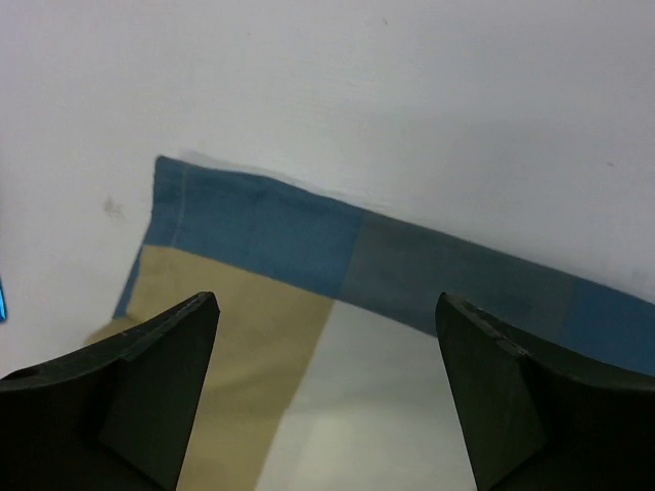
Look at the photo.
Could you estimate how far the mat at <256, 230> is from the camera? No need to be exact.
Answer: 28 centimetres.
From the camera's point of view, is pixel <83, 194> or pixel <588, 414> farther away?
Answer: Pixel <83, 194>.
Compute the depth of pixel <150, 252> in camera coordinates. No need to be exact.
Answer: 30 centimetres.
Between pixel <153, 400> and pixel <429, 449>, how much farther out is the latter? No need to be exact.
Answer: 17 centimetres.
